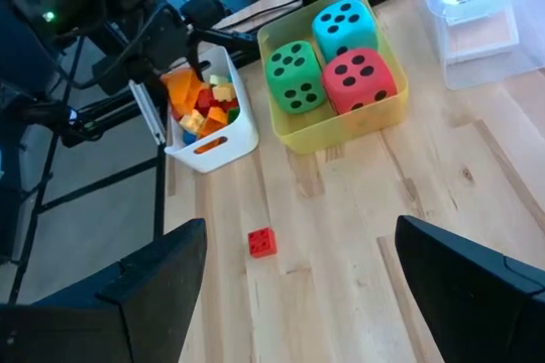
**Question:** How far vertically does the red die at (358, 84) sit from the gripper's forward line, in the gripper's own frame in centimeters? Number only. Use signs: + is down.
**Answer:** -2.3

**Question:** How far is the yellow tray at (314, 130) laterally from where the fingertips are in centimeters? Number only. Positive means left.
**Answer:** -3.9

**Question:** How far must the jaws travel forward to reach the level of the yellow tray in centimeters? Number only.
**Answer:** 35.5

**Question:** Can you confirm the jaws are lined up with the green die at (294, 74) to within 1.5 centimetres? Return a boolean.
**Answer:** False

**Question:** sideways offset the red die at (358, 84) vs gripper
(Unit: centimeters) Number only. Use signs: + is left.
**Answer:** -9.2

